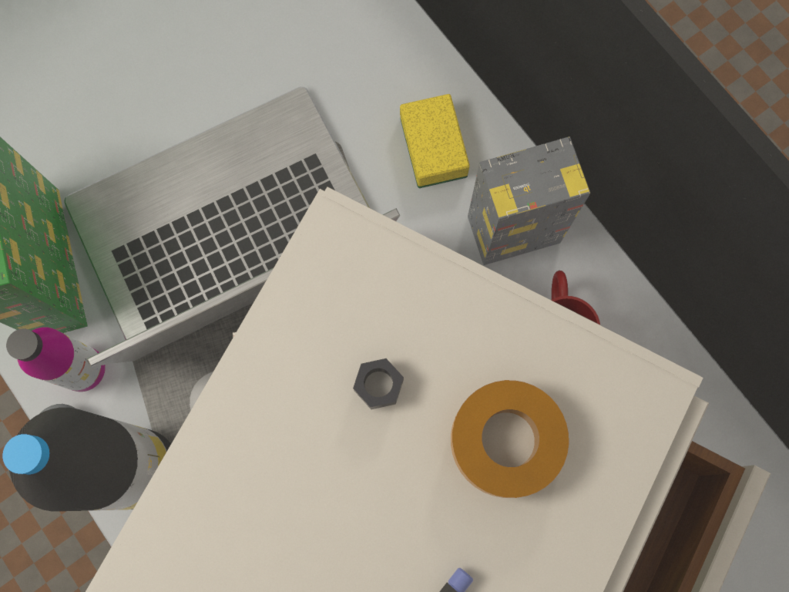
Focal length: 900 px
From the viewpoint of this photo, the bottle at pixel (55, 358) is 89.4 centimeters away.
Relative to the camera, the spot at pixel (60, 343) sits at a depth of 90.2 centimeters.
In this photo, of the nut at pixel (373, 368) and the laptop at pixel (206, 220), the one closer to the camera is the nut.
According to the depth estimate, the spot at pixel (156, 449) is 91.6 centimeters from the camera.
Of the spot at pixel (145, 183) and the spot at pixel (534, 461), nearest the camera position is the spot at pixel (534, 461).
